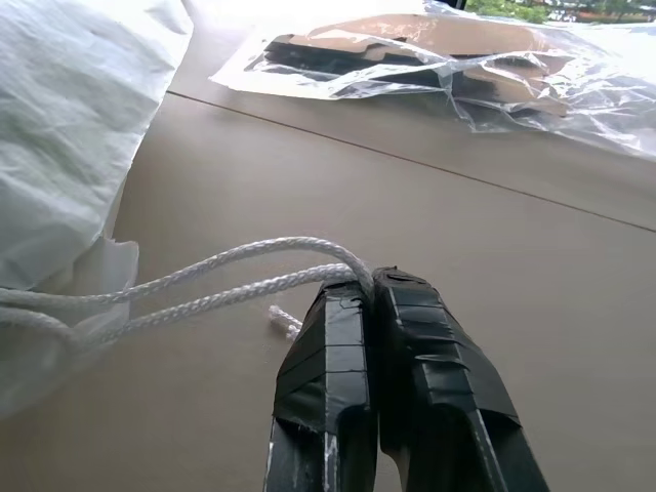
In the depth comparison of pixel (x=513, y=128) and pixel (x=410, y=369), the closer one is pixel (x=410, y=369).
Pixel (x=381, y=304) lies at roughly 7.6 centimetres from the camera.
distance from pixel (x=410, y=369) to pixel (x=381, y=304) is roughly 1.6 centimetres
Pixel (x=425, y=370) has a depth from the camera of 6.0 centimetres.
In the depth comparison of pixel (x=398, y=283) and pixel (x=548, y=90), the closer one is pixel (x=398, y=283).
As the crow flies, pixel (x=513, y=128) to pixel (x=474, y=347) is 24.4 centimetres.
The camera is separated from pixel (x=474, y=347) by 6.6 centimetres.
